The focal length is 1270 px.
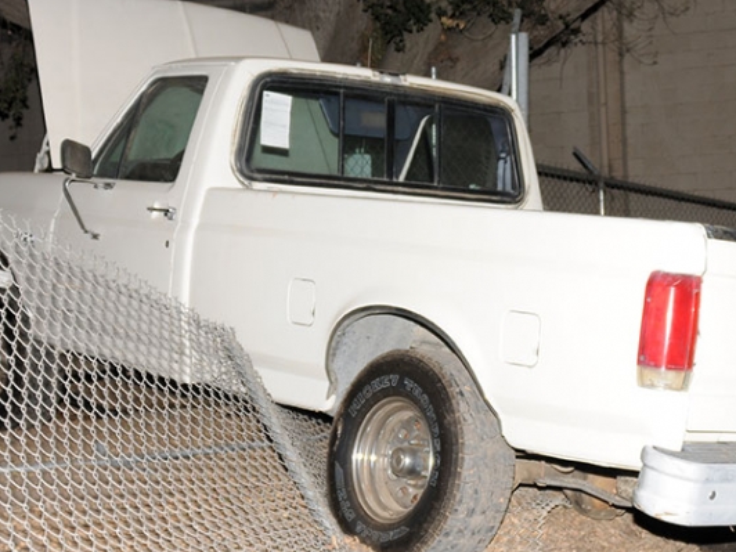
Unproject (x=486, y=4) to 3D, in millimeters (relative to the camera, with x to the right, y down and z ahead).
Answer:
(1046, -2394, 11158)

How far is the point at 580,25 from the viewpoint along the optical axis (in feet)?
52.0

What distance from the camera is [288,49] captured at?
28.1ft

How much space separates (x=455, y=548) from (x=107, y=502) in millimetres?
1822

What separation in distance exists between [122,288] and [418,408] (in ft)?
5.07

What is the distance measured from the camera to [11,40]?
1893 cm

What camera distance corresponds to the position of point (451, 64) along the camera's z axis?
1150 centimetres

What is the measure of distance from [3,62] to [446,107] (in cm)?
1308

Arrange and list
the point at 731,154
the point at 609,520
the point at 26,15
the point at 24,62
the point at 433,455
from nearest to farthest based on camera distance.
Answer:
the point at 433,455, the point at 609,520, the point at 26,15, the point at 24,62, the point at 731,154

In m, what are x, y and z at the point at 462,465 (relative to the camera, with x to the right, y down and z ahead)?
(0.34, 0.69, 4.58)

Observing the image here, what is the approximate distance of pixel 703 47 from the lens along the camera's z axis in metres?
16.1

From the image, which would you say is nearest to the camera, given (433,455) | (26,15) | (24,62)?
(433,455)

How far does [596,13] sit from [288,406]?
11.8m

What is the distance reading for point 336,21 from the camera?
11.0m

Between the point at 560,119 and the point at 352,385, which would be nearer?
the point at 352,385

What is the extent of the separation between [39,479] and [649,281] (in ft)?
9.47

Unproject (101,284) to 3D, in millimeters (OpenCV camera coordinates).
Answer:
(-1110, 35, 5366)

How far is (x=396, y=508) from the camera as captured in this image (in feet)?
16.5

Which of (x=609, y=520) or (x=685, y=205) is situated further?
(x=685, y=205)

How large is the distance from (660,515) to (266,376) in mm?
2183

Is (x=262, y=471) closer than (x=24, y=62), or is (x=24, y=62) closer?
(x=262, y=471)

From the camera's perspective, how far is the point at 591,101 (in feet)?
54.0

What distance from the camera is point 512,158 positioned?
6.82 meters
